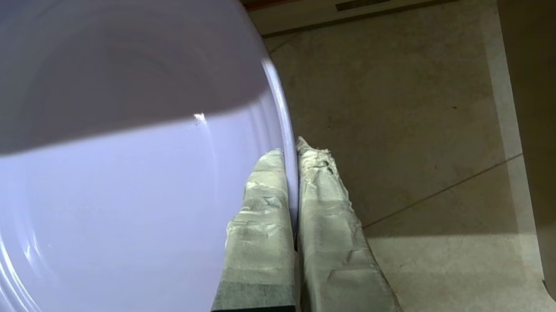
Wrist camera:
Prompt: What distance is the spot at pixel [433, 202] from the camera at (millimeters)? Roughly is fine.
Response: The camera is 615 mm from the spot at pixel [433, 202].

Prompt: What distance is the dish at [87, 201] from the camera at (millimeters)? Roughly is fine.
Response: The camera is 187 mm from the dish at [87, 201].

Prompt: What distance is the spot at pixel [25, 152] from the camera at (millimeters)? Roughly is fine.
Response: The camera is 195 mm from the spot at pixel [25, 152].

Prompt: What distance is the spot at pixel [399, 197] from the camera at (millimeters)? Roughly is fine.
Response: The camera is 631 mm from the spot at pixel [399, 197].

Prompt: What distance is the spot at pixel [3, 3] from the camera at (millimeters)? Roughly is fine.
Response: The camera is 173 mm from the spot at pixel [3, 3].

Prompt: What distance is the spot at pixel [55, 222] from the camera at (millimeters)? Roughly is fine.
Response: The camera is 191 mm from the spot at pixel [55, 222].

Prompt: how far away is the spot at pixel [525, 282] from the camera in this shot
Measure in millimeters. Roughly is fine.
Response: 580 mm, roughly.

